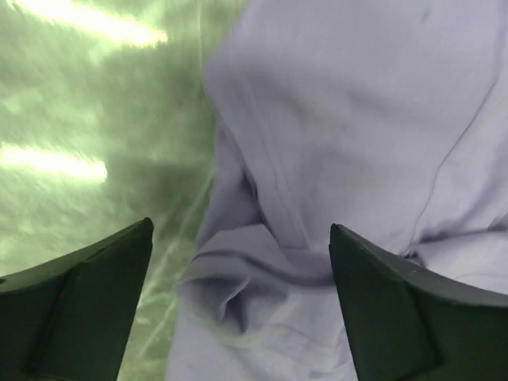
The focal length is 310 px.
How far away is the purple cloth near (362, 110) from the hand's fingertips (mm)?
around 94 millimetres
